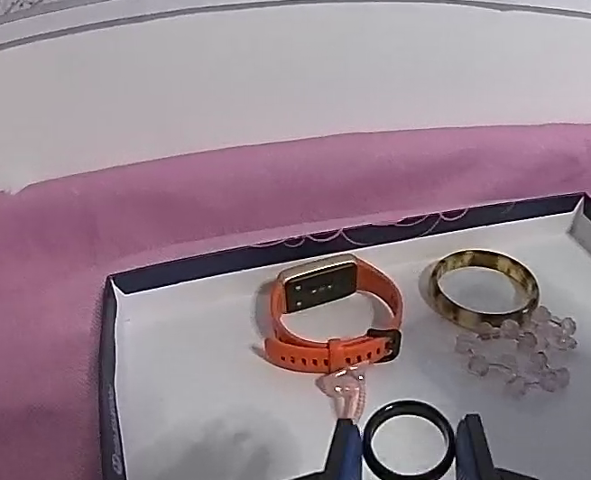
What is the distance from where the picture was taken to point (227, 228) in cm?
37.3

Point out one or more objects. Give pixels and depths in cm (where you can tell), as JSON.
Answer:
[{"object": "small pink charm", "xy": [347, 388], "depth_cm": 24.2}, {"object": "clear bead bracelet", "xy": [519, 352]}, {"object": "orange watch band", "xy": [331, 316]}, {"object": "tortoiseshell bangle", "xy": [480, 284]}, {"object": "black ring", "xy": [408, 447]}]

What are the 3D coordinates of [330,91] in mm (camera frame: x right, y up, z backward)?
(21, 101, -368)

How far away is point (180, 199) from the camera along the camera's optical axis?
1.185ft

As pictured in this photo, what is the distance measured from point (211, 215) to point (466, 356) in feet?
0.628

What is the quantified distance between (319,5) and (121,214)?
184mm

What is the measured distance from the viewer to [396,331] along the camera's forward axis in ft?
0.829

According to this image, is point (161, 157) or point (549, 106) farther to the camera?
point (549, 106)

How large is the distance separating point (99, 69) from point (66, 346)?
0.558 ft

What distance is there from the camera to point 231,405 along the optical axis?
0.245 metres

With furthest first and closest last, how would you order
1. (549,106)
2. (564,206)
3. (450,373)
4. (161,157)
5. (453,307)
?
(549,106) > (161,157) > (564,206) > (453,307) > (450,373)

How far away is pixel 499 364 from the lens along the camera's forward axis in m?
0.250

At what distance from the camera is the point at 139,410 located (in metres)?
0.244

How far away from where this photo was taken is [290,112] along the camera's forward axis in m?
0.371

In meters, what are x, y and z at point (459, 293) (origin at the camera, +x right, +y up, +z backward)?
(0.091, -0.029, -0.299)

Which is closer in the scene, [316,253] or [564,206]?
[316,253]

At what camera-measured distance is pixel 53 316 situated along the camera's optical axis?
1.006ft

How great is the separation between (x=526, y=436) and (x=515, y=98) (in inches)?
10.71
